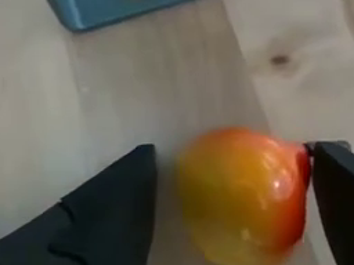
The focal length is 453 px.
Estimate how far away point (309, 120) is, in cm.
11.8
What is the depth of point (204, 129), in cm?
11.5
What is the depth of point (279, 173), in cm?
9.6
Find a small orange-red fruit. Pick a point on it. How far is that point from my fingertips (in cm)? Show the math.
Where the fingertips would meet: pixel (246, 167), depth ≈ 10.9 cm
Small orange-red fruit: pixel (240, 196), depth ≈ 9.4 cm
Forward = object depth - fingertip depth = 9.4 - 10.9 = -1.5 cm
Right of the fingertips ≈ -0.3 cm
Down from the fingertips ≈ 0.4 cm
Total distance = √(forward² + right² + down²) = √((-1.5)² + (-0.3)² + 0.4²) = 1.6 cm
